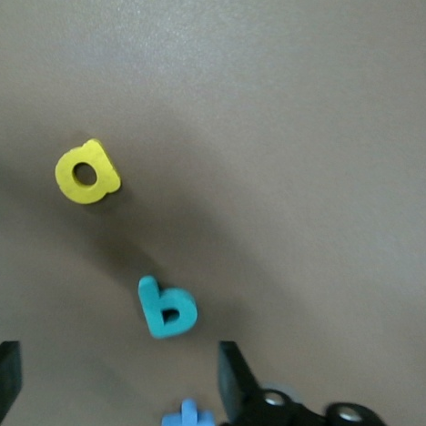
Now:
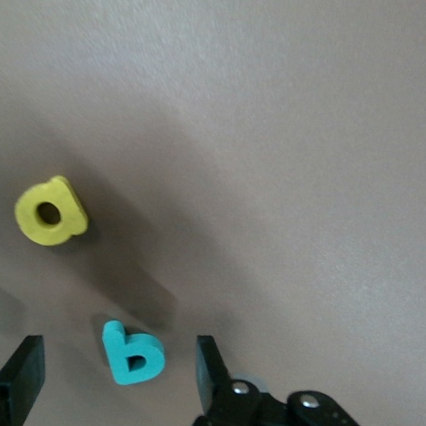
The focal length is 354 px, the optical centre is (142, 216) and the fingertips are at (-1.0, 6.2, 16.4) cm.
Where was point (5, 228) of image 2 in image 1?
[44, 189]
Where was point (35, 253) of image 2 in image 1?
[73, 212]
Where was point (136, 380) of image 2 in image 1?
[170, 332]
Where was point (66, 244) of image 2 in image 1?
[101, 202]
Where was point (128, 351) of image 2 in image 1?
[163, 304]
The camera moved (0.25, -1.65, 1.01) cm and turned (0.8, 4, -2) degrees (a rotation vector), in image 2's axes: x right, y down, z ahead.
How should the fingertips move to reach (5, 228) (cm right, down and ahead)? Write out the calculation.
Match in image 1: (44, 189)
Lens distortion: small
Without the rotation = (44, 189) rotated by (-0.8, -4, 2) degrees = (18, 190)
Shift in y = 190 - 228 = -38 px
Pixels from centre = 190 - 216 = -26 px
Depth = (focal length * move down - pixels from centre * move ahead) / shift = (354 * (-1.65) - (-26) * 1.01) / (-38) = (-584.1 - (-26.26)) / (-38) = -557.84 / (-38) = 14.7 cm
Right of the camera = (x - centre x) * depth / focal length = (5 - 142) * 14.7 / 354 = -5.7 cm
Down from the camera = (y - centre y) * depth / focal length = (228 - 216) * 14.7 / 354 = 0.5 cm
Offset = (right, down, depth) - fingertips = (-5.7, 0.5, 14.7) - (-1.0, 6.2, 16.4) = (-4.7, -5.7, -1.7) cm
Is that point where the fingertips would close? no
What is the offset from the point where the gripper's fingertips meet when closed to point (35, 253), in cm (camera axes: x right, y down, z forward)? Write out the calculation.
Match in image 1: (73, 212)
Lens distortion: small
Without the rotation = (73, 212) rotated by (-0.8, -4, 2) degrees = (47, 214)
Shift in y = 214 - 253 = -39 px
Pixels from centre = 214 - 216 = -2 px
Depth = (focal length * move down - pixels from centre * move ahead) / shift = (354 * (-1.65) - (-2) * 1.01) / (-39) = (-584.1 - (-2.02)) / (-39) = -582.08 / (-39) = 14.9 cm
Right of the camera = (x - centre x) * depth / focal length = (35 - 142) * 14.9 / 354 = -4.5 cm
Down from the camera = (y - centre y) * depth / focal length = (253 - 216) * 14.9 / 354 = 1.6 cm
Offset = (right, down, depth) - fingertips = (-4.5, 1.6, 14.9) - (-1.0, 6.2, 16.4) = (-3.5, -4.6, -1.5) cm
Is that point where the fingertips would close? no
